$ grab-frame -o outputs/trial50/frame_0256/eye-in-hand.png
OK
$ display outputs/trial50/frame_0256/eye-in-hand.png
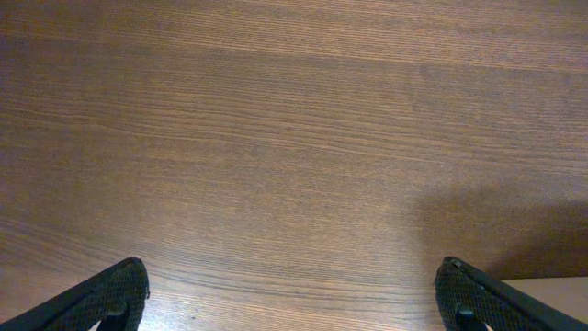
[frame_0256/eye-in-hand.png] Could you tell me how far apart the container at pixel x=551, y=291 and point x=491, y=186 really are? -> 12.2 cm
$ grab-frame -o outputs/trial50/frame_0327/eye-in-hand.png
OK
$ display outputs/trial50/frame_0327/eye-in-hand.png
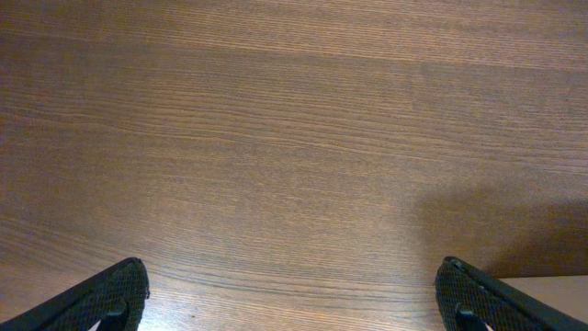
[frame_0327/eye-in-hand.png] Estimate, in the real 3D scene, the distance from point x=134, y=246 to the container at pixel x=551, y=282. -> 45.2 cm
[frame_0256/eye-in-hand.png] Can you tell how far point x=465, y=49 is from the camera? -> 31.7 cm
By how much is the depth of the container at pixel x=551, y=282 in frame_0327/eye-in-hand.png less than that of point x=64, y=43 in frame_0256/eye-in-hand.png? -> 5.6 cm
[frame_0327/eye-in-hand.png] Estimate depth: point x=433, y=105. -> 31.8 cm
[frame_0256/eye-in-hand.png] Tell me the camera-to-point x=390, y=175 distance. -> 32.0 cm
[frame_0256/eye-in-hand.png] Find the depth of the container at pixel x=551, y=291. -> 30.2 cm
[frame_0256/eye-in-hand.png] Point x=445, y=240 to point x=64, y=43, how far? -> 49.6 cm
